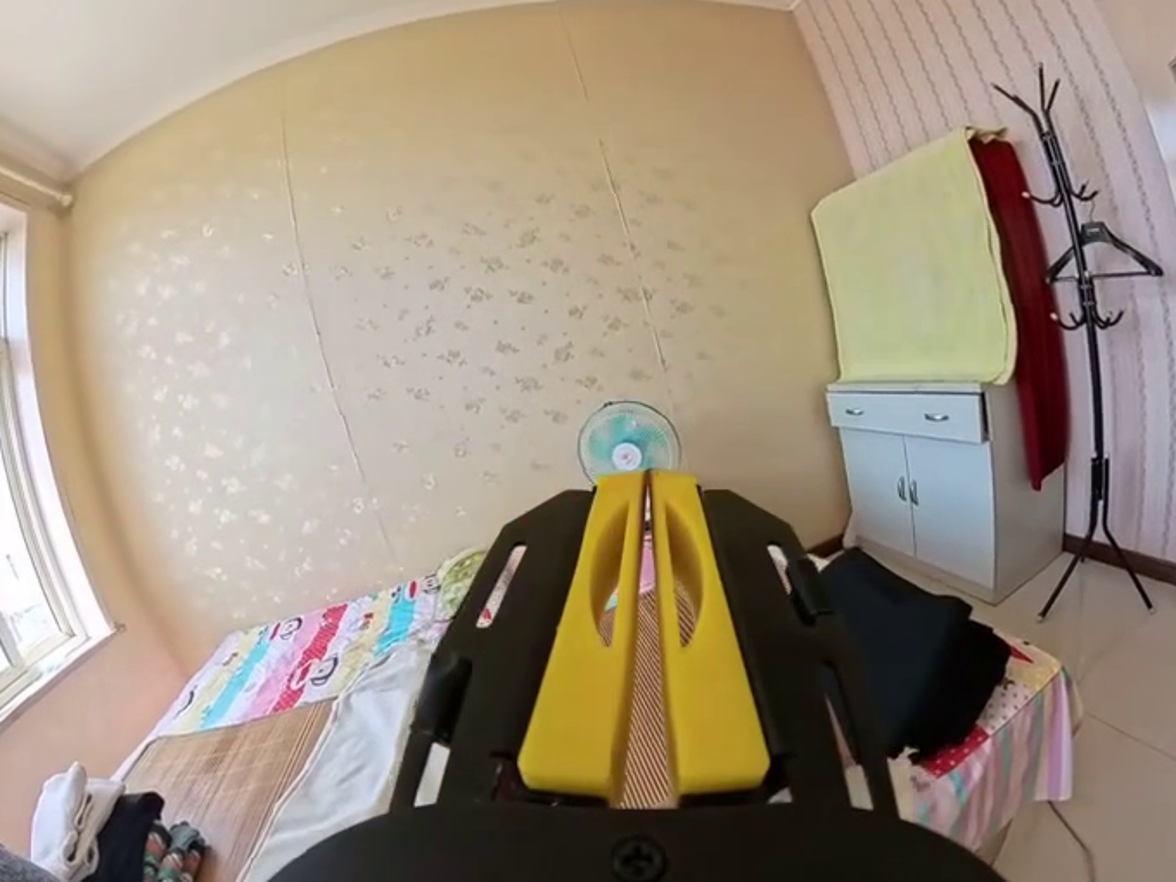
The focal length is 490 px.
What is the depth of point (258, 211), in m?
1.49
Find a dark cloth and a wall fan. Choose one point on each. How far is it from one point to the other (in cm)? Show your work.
Dark cloth: pixel (929, 670), depth ≈ 50.0 cm
Wall fan: pixel (618, 438), depth ≈ 168.8 cm
Offset across the image ≈ 58.1 cm
Depth offset = 168.8 - 50.0 = 118.8 cm
Total distance = √(offset across the image² + depth offset²) = √(58.1² + 118.8²) = 132.2 cm
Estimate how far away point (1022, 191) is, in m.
1.29
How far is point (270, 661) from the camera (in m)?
1.42
